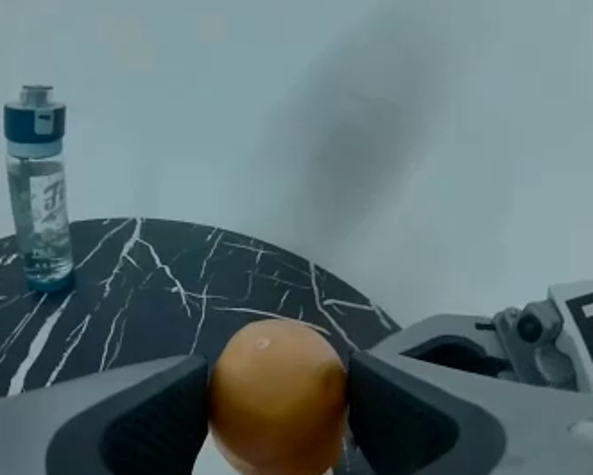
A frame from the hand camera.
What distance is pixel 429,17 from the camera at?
Approximately 41.7 centimeters
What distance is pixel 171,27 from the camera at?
Approximately 47.0 centimeters
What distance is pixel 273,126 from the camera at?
Approximately 54.7 centimeters
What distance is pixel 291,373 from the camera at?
Approximately 10.5 centimeters
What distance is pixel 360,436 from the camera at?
Approximately 10.1 centimeters
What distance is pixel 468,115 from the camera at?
Approximately 48.6 centimeters
